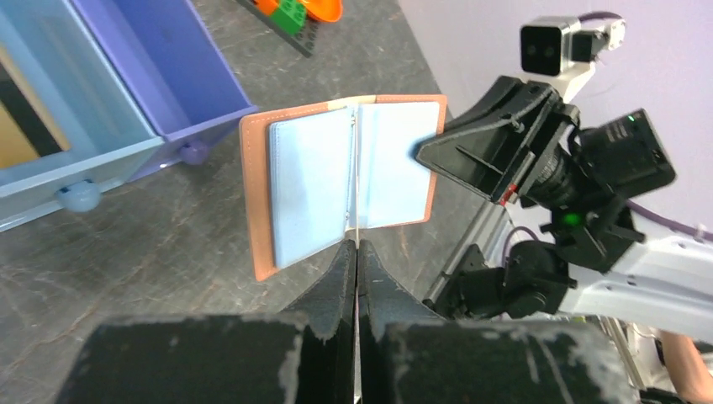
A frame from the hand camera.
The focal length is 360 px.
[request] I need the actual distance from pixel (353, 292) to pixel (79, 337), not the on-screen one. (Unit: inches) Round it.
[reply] 8in.
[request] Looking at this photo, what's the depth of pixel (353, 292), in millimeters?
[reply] 93mm.
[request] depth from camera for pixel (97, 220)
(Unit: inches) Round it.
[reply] 9in.
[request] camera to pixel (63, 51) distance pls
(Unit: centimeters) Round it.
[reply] 21cm.
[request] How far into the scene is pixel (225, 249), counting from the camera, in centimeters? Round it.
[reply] 29cm.
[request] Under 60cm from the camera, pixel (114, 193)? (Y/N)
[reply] Y.
